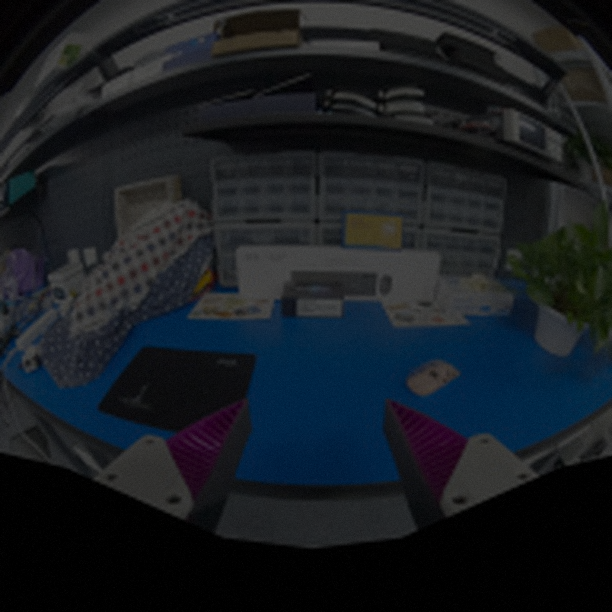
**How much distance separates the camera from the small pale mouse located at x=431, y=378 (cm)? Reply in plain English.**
Its depth is about 42.7 centimetres.

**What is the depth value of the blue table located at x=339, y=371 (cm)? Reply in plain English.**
Looks like 48.1 centimetres.

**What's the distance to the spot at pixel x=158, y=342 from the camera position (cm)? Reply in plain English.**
55.4 centimetres from the camera.

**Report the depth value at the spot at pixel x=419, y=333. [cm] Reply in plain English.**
58.9 centimetres.

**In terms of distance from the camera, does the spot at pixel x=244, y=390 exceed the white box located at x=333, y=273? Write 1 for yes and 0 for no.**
0

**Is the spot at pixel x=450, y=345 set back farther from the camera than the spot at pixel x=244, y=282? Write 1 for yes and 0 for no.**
0

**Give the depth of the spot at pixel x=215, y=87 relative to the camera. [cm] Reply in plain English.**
67.2 centimetres.

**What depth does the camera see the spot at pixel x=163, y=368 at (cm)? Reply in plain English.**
It's about 47.4 centimetres away.

